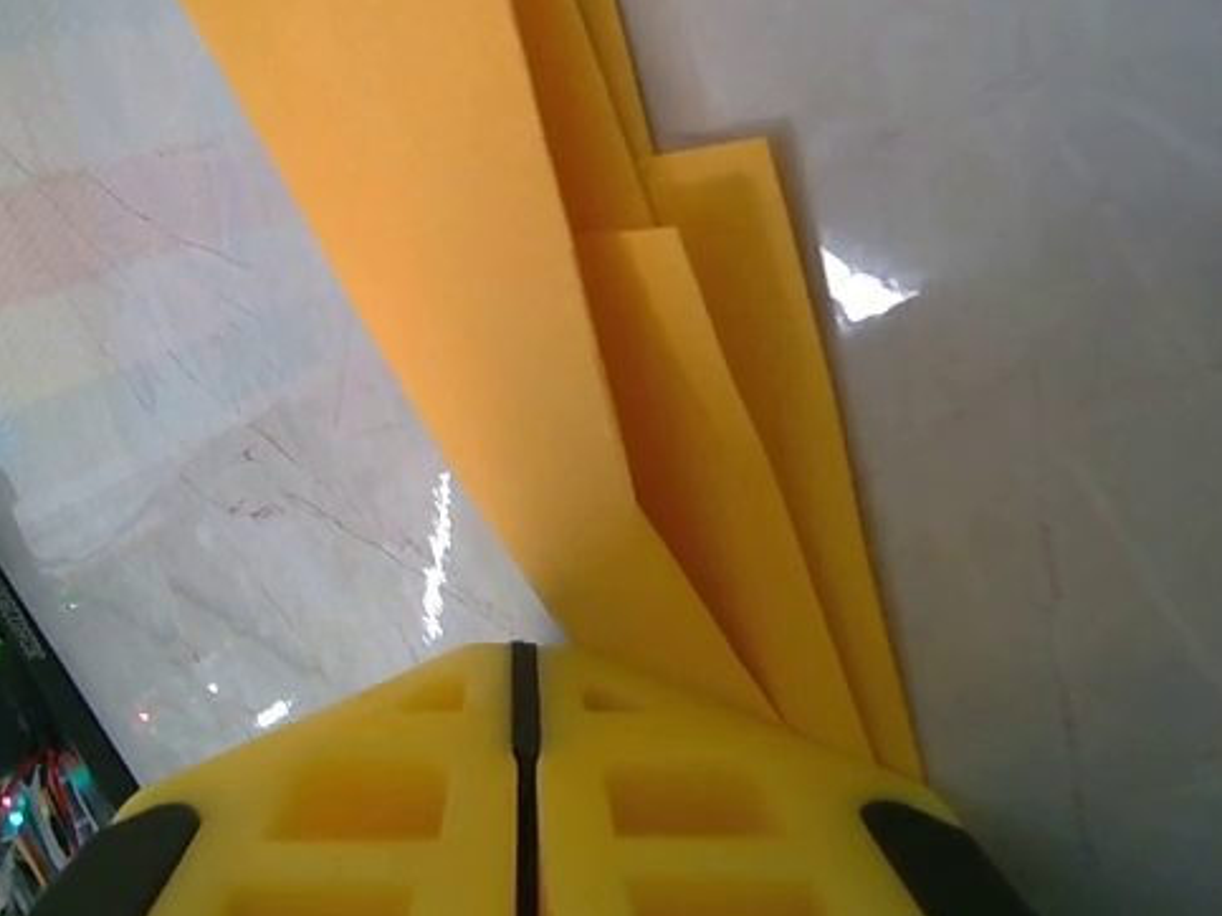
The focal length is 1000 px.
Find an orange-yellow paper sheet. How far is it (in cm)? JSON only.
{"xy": [717, 193], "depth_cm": 6.0}
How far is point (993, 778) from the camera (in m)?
0.061
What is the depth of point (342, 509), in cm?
12.2
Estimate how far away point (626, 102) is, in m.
0.062
